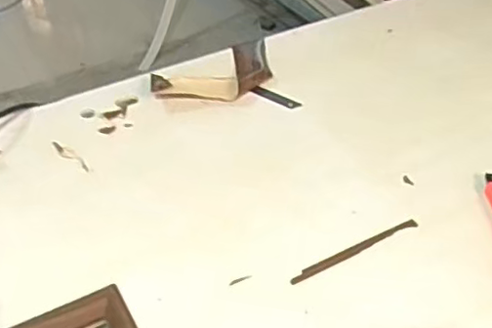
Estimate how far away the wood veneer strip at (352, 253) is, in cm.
66.3
